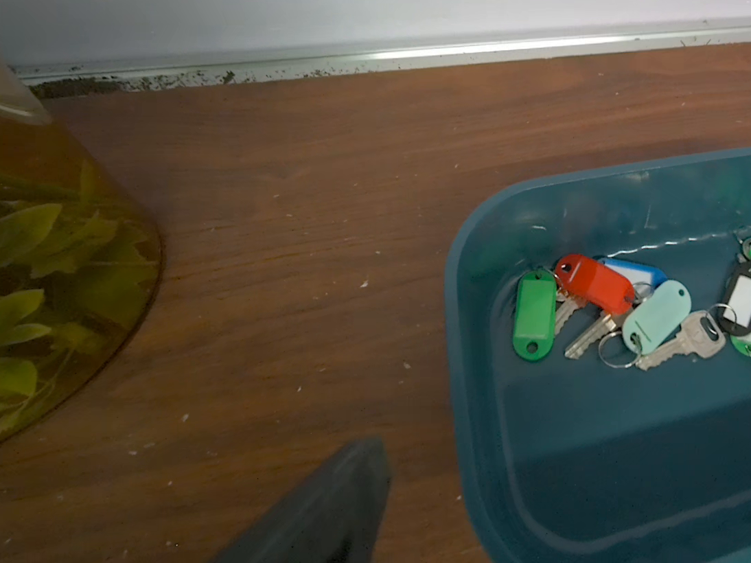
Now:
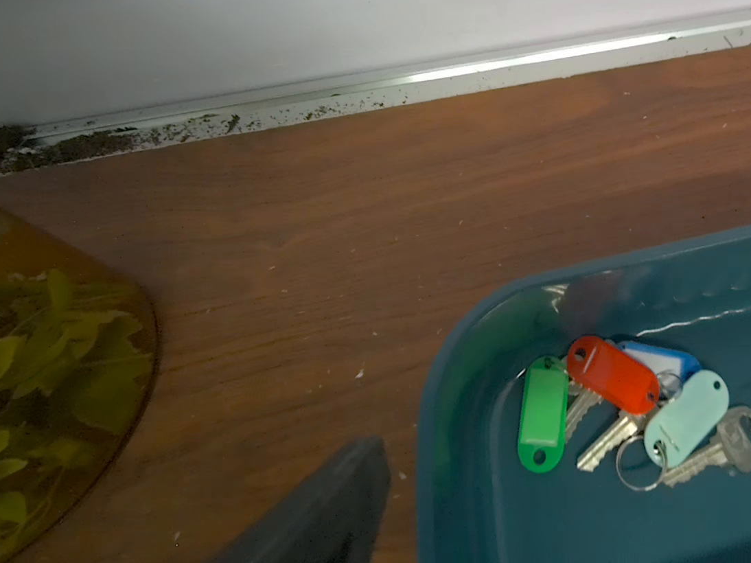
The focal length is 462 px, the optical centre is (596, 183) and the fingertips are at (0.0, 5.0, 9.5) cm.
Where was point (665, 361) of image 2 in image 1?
[638, 274]
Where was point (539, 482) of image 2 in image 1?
[532, 367]
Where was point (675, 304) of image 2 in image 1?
[646, 230]
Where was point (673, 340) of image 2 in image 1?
[644, 259]
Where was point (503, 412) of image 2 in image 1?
[499, 314]
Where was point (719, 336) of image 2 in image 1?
[681, 258]
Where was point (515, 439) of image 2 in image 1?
[511, 334]
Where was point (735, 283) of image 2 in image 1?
[694, 214]
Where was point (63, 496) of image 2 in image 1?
[67, 380]
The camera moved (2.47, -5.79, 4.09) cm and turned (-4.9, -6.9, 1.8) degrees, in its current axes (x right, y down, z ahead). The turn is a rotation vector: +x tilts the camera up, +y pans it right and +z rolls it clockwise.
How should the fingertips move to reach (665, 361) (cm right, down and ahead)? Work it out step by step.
In image 1: (638, 274)
Lens distortion: small
Without the rotation = (638, 274) rotated by (4.9, 6.9, -1.8) degrees = (696, 233)
Shift in y = 233 − 361 = -128 px
Pixels from centre = 233 − 183 = 50 px
Depth = (focal length × move down − pixels from centre × move ahead) ÷ shift = (462 × (-5.79) − 50 × 4.09) ÷ (-128) = (-2674.98 − 204.5) ÷ (-128) = -2879.48 ÷ (-128) = 22.5 cm
Right of the camera ≈ 3.3 cm
Down from the camera ≈ 8.0 cm
From the fingertips = (right, down, depth) − fingertips = (3.3, 8.0, 22.5) − (0.0, 5.0, 9.5) = (3.3, 3.0, 13.0) cm
Between the fingers? no
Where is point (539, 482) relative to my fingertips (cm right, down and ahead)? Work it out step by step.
In image 1: (532, 367)
Lens distortion: small
Without the rotation = (532, 367) rotated by (4.9, 6.9, -1.8) degrees = (594, 322)
Shift in y = 322 − 482 = -160 px
Pixels from centre = 322 − 183 = 139 px
Depth = (focal length × move down − pixels from centre × move ahead) ÷ shift = (462 × (-5.79) − 139 × 4.09) ÷ (-160) = (-2674.98 − 568.51) ÷ (-160) = -3243.49 ÷ (-160) = 20.3 cm
Right of the camera ≈ -2.5 cm
Down from the camera ≈ 12.2 cm
From the fingertips = (right, down, depth) − fingertips = (-2.5, 12.2, 20.3) − (0.0, 5.0, 9.5) = (-2.5, 7.2, 10.8) cm
Between the fingers? no
